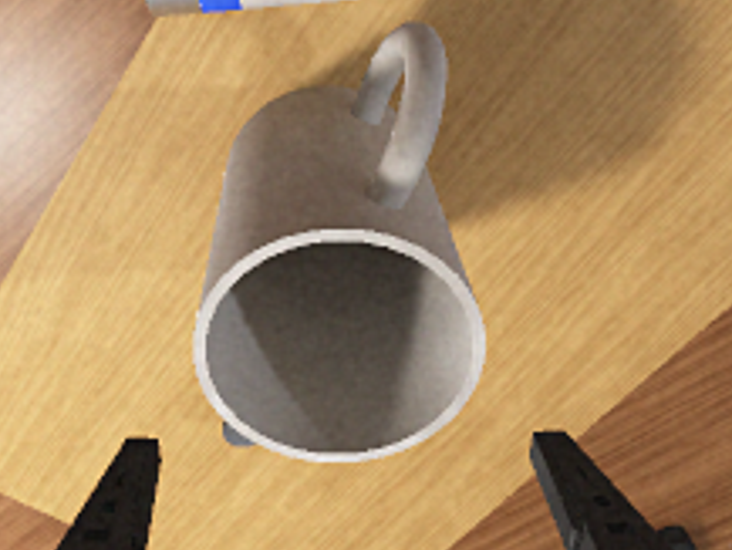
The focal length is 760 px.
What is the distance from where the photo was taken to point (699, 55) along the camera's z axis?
0.26 metres

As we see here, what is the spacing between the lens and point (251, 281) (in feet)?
0.82

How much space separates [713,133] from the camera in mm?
275

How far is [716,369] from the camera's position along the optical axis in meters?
0.33

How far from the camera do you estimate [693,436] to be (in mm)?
353

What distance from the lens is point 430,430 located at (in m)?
0.20

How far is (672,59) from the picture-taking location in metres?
0.26

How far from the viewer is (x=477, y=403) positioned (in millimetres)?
333
